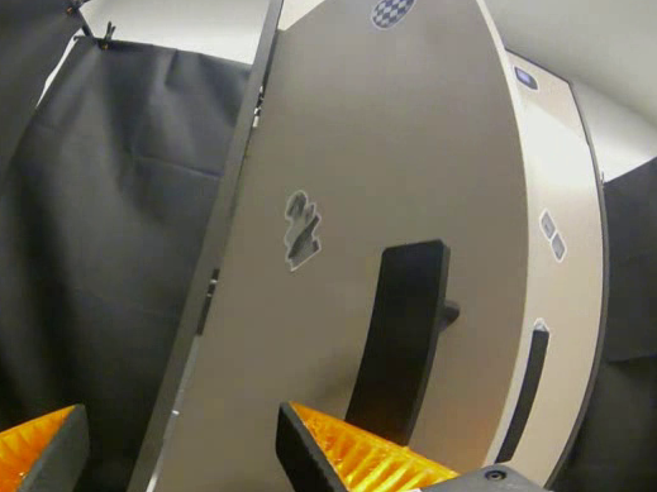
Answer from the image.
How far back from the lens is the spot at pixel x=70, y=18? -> 81.6 centimeters.
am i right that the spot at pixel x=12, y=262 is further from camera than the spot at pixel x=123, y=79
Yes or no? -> No.
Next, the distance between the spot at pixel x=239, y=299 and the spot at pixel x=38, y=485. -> 22.6 centimeters.
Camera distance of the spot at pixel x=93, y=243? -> 77.0 centimeters.
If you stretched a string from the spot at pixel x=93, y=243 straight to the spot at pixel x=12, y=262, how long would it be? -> 19.4 centimeters.
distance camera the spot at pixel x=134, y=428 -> 69.6 centimeters.
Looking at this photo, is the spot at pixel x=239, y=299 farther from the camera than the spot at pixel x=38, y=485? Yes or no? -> Yes.
